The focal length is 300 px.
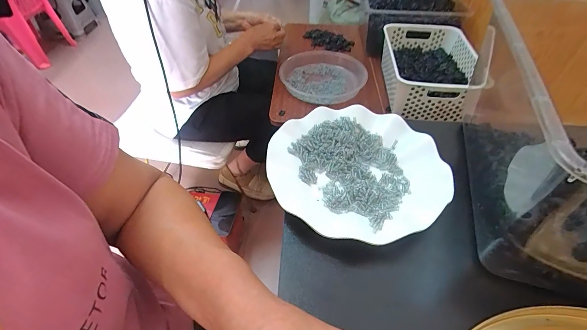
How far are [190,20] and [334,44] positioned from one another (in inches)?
19.85

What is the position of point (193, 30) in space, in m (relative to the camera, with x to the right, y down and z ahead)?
(-0.244, -0.329, 0.734)

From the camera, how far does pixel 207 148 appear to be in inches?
36.44

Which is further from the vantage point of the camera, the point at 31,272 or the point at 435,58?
the point at 435,58

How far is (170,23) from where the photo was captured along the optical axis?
2.266ft

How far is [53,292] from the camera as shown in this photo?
17.1 cm

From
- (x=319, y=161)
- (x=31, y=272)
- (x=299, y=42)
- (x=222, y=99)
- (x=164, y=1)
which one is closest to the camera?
(x=31, y=272)

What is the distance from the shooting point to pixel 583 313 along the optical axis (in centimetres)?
23.2

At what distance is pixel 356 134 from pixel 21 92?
29.6cm

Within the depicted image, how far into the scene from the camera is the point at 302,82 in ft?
2.822

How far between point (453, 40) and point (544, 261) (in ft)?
2.590

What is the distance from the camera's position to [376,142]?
35.7 centimetres

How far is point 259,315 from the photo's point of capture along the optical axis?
0.167m

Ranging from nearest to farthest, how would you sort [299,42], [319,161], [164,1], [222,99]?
[319,161], [164,1], [222,99], [299,42]

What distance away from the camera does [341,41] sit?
105.3 cm

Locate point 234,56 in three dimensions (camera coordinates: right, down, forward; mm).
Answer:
(-174, -324, 894)

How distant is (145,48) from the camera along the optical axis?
0.722 meters

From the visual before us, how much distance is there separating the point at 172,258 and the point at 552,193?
0.271 meters

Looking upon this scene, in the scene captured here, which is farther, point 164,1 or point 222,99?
point 222,99

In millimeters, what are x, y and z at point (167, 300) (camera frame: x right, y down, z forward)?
(-140, 151, 336)

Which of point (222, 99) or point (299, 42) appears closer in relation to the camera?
point (222, 99)

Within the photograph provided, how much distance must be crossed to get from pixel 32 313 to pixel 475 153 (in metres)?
0.384

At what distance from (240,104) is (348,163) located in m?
0.661
